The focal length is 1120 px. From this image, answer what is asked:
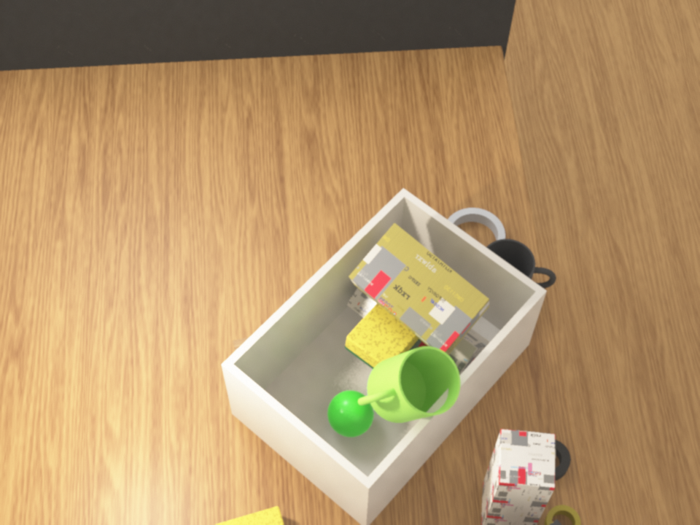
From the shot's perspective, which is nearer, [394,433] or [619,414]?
[394,433]

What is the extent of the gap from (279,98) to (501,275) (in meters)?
0.57

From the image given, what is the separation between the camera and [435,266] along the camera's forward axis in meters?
1.53

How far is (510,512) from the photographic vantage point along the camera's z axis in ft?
4.83

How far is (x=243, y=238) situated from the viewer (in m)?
1.80

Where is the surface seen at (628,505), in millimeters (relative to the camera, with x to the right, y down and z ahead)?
(617, 538, 2477)

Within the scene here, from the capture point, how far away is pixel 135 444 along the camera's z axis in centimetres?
161.9

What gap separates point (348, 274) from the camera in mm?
1646

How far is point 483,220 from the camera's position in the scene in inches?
71.02

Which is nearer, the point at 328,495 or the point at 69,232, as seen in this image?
the point at 328,495

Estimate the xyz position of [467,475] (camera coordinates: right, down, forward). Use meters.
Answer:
(0.167, 0.304, 1.600)

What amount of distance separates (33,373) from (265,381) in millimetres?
351

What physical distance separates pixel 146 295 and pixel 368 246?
366 mm

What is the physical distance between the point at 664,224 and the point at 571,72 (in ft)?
1.74

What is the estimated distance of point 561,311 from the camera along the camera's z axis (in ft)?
8.92

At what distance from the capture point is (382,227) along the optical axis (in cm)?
164.0

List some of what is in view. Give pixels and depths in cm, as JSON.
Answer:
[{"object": "mug", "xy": [416, 383], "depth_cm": 154.0}, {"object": "ball", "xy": [349, 414], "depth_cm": 157.4}]

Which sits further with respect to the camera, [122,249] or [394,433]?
[122,249]
